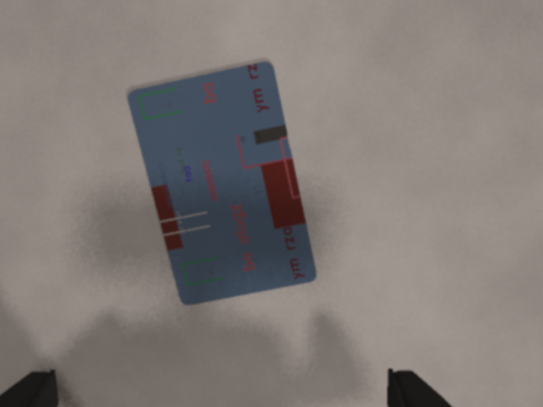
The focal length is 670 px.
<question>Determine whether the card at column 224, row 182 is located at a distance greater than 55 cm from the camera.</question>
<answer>Nope</answer>
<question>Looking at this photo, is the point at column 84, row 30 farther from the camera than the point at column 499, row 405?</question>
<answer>Nope</answer>
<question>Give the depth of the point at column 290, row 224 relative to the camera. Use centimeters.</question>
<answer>25.4 cm</answer>
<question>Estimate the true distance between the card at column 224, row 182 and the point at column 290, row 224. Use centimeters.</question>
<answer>2.9 cm</answer>
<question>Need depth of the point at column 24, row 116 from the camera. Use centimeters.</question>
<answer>24.2 cm</answer>
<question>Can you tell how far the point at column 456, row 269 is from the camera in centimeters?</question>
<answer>26.1 cm</answer>
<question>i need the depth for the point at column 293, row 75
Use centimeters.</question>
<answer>23.8 cm</answer>
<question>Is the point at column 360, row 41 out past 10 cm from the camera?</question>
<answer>Yep</answer>
